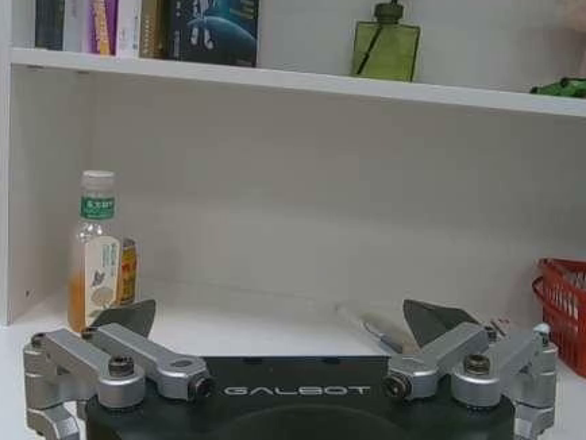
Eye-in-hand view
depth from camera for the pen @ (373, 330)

72.3 centimetres

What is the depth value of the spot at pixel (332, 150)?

79.8 centimetres

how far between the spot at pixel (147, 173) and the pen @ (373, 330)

40.8 centimetres

